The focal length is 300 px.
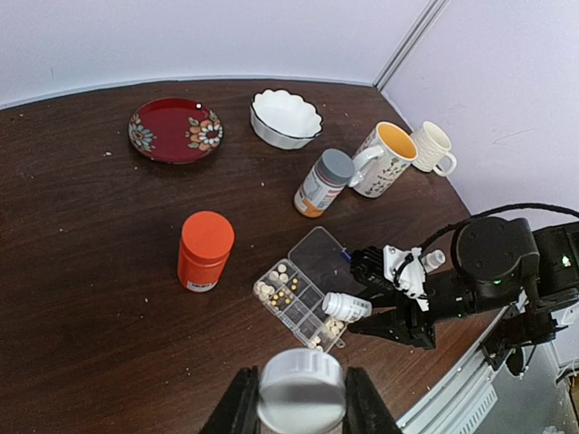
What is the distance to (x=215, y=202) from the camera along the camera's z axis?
1.409 ft

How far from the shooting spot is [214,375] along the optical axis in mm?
311

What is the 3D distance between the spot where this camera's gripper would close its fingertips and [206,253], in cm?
20.1

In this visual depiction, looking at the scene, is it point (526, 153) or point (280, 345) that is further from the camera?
point (526, 153)

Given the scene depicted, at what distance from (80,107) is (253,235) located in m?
0.392

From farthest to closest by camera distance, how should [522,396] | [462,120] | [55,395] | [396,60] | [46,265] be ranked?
[396,60], [462,120], [522,396], [46,265], [55,395]

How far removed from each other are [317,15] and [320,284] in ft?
1.893

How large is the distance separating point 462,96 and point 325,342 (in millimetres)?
720

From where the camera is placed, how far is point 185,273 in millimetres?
317

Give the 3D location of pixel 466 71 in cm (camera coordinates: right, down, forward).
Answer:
(45.1, -41.3, 66.0)

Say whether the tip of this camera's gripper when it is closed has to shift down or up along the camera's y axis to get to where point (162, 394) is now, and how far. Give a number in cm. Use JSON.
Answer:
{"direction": "down", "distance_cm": 13.2}

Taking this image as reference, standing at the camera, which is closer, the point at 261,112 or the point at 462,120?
the point at 261,112

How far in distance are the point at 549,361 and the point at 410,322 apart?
642 millimetres

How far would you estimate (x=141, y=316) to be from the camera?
312mm

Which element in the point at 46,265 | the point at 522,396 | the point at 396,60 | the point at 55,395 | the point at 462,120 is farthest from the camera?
the point at 396,60

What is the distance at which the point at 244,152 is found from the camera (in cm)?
50.1

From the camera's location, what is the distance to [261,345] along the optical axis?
350mm

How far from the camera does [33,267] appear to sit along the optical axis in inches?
10.86

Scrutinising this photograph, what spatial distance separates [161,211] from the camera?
38.9cm

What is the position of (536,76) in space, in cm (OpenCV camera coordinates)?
(56.7, -35.5, 50.8)

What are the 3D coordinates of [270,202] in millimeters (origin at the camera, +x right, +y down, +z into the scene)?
(-42, -35, 468)

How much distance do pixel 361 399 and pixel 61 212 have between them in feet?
1.393

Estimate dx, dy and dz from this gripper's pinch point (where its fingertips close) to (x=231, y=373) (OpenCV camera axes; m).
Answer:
(-0.078, 0.118, 0.226)

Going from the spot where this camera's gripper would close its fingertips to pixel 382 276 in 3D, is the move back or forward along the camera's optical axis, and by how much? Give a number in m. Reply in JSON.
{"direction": "forward", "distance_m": 0.180}

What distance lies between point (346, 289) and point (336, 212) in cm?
13.8

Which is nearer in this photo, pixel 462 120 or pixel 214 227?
pixel 214 227

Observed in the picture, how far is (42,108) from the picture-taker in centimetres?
38.2
